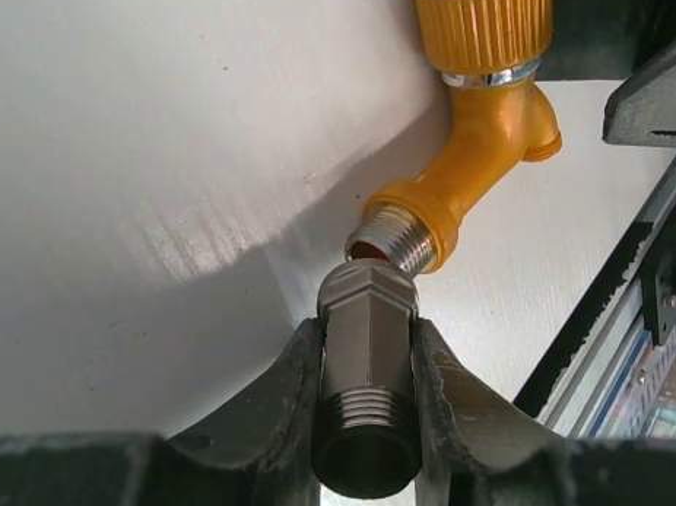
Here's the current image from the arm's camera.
(1) depth from camera for the point at (x=282, y=476)
Don't use digits.
Solution: seven centimetres
(2) Quick one: depth of the point at (x=124, y=274)? Don't use digits.
Solution: twelve centimetres
(3) What distance is the point at (x=317, y=139) from the camera at? Don't use digits.
Solution: fifteen centimetres
(4) Tell me the distance between the camera and the point at (x=495, y=61). Don't use digits.
Solution: sixteen centimetres
(5) What's the range from the camera to the point at (x=324, y=5)? Don't use digits.
Solution: fifteen centimetres
